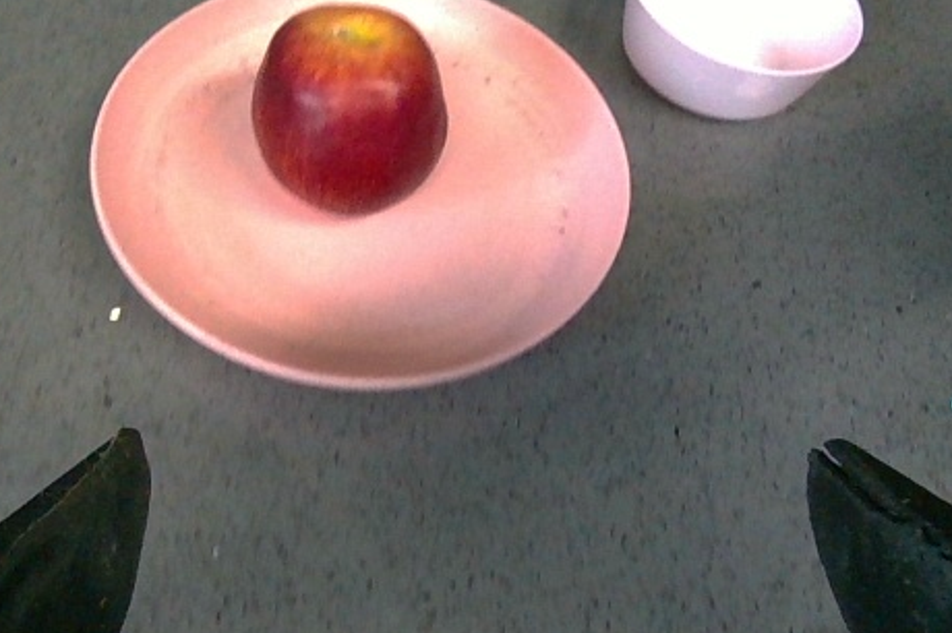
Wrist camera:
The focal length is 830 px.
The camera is 0.279 metres above the tabletop.
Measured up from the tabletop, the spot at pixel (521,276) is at 0.000 metres.
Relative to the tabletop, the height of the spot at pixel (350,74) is 0.074 metres.
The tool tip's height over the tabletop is 0.184 metres.
